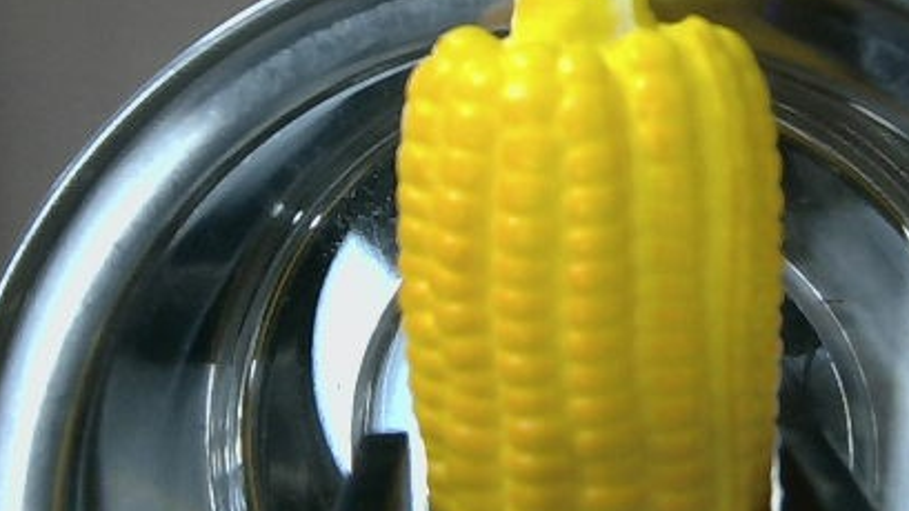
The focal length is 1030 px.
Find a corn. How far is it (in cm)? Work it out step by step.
Position in the image: (590, 165)
Endpoints: (401, 301), (778, 301)
Span in the image = 778 - 401 = 377 px
Actual span: about 5.5 cm
Depth = focal length * actual span / span in the image = 1030 * 5.5 / 377 = 15.0 cm
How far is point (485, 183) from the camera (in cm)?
14.2
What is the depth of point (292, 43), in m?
0.188
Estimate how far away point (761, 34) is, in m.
0.181
